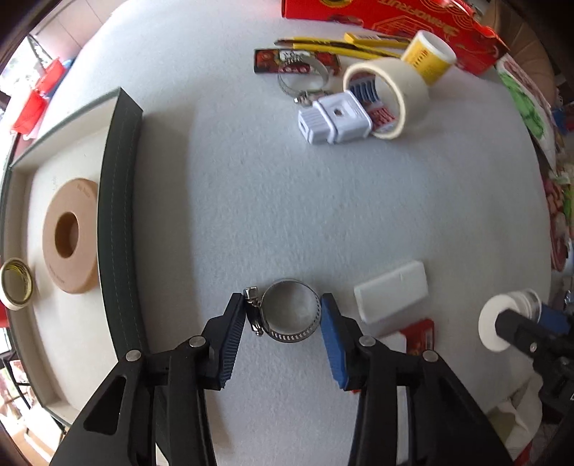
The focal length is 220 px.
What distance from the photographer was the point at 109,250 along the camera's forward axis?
0.101 metres

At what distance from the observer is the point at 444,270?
138mm

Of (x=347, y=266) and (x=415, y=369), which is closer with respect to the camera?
(x=415, y=369)

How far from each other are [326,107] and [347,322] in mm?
120

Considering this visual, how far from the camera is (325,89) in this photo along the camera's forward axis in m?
0.129

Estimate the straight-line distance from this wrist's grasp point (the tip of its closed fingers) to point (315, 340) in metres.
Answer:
0.035

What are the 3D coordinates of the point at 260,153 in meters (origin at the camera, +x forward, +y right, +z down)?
(0.129, -0.013, -0.057)

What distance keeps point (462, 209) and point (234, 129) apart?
188 mm

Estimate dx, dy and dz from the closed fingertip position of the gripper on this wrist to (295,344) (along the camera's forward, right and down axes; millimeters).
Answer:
(1, 9, 29)

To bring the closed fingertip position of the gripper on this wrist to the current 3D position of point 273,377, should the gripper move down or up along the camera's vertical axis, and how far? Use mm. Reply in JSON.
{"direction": "down", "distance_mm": 56}

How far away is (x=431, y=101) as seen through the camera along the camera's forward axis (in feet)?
0.446

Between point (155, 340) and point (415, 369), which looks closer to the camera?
point (415, 369)

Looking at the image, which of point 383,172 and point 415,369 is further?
point 383,172

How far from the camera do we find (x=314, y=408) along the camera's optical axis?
133 millimetres

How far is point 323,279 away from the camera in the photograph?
0.132 m

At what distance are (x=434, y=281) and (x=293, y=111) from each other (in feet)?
0.526

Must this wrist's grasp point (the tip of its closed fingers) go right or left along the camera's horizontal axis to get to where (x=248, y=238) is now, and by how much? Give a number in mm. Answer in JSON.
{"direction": "left", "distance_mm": 19}

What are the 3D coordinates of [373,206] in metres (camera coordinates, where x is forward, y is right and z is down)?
(0.133, 0.060, -0.025)

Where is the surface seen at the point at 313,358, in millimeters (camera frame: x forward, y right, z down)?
(132, 21, 76)

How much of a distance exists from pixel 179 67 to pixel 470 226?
0.282 m

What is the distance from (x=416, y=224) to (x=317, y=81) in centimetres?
12.6

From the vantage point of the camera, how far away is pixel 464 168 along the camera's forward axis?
0.453 feet

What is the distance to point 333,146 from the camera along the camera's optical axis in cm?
13.1

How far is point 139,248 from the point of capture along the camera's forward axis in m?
0.125

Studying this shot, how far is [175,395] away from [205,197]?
0.357 ft
